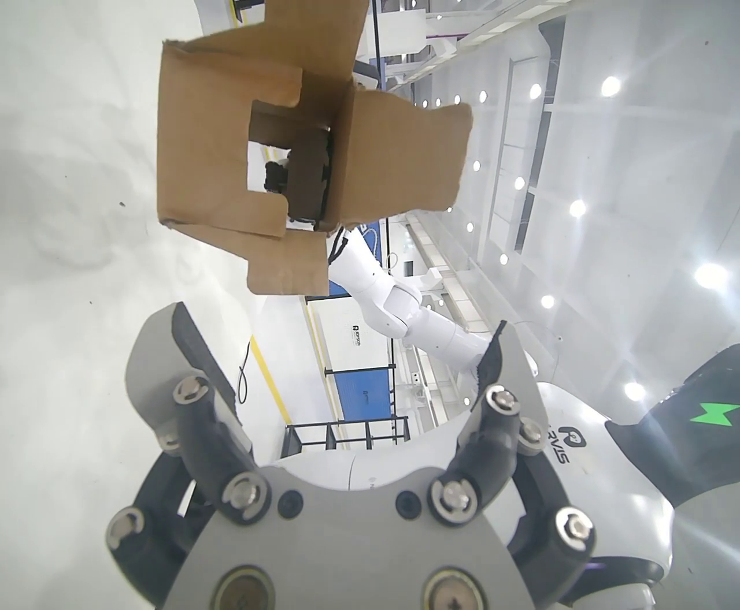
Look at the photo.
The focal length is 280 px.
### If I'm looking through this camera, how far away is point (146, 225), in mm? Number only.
313

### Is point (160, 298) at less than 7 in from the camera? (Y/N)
N

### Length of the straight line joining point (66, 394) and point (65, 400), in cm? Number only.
0.5

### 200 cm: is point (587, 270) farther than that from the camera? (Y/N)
Y

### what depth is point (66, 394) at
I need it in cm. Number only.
20.7

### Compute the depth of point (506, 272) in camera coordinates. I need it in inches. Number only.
202.6

